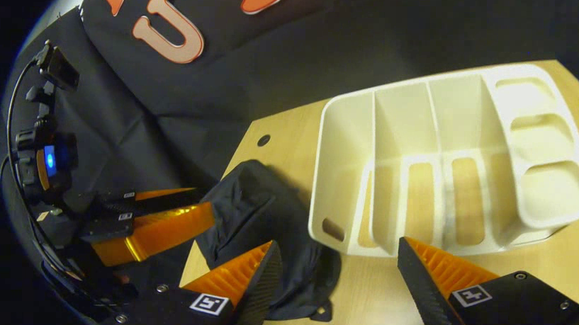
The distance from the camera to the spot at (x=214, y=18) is 44.4 centimetres.
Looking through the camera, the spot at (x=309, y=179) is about 52.8 centimetres away.
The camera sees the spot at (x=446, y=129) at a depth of 28.2 centimetres.
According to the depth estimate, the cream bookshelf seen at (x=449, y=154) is 32.4 centimetres from the camera.
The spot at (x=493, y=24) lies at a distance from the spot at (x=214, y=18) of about 64.9 centimetres.
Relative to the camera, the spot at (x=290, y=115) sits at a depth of 73.7 centimetres.
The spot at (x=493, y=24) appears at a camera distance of 23.0 centimetres.
